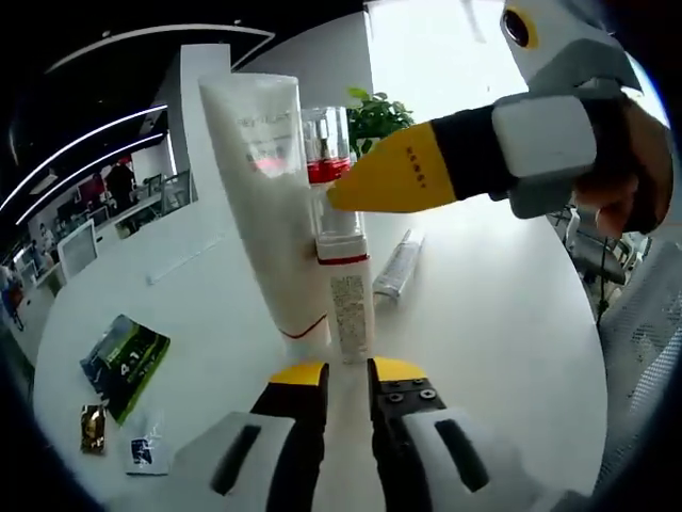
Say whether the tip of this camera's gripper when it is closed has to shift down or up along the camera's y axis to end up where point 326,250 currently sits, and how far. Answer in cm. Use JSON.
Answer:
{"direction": "up", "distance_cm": 5.4}

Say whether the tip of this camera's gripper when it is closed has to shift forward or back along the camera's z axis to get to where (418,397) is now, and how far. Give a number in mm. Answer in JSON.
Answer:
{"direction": "back", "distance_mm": 56}

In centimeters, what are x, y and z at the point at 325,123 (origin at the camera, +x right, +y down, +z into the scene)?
(-1.3, -8.5, 12.6)

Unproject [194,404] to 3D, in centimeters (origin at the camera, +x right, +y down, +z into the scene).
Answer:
(-11.6, 11.3, 11.5)

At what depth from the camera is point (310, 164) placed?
130 mm

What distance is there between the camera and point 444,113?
1754 mm

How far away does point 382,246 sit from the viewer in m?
0.295

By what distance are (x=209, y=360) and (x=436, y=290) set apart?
22.3cm

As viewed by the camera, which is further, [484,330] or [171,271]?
[171,271]

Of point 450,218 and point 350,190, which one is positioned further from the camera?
point 450,218

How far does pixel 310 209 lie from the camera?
123 millimetres

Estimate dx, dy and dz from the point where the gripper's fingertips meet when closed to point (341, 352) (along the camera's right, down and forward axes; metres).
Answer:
(0.000, 0.015, 0.020)

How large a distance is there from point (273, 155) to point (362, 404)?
0.153 m

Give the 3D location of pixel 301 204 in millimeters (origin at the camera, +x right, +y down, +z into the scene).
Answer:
(-24, -28, 116)

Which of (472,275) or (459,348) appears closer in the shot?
(459,348)

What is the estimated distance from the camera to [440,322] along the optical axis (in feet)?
0.572

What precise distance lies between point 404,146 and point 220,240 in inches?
15.66

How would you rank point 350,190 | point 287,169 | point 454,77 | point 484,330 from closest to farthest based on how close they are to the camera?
point 350,190 → point 287,169 → point 484,330 → point 454,77

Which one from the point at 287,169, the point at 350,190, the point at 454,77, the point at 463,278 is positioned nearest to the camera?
the point at 350,190

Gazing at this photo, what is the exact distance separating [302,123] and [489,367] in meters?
0.206

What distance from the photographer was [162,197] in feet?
4.991

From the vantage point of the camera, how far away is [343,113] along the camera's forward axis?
12.9 cm

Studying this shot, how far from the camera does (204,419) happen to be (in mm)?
106

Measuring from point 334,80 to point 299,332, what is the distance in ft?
9.196

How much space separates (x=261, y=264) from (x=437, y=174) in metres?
0.091

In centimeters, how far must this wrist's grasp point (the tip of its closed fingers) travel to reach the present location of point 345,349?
2.0

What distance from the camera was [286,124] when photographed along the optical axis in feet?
0.325
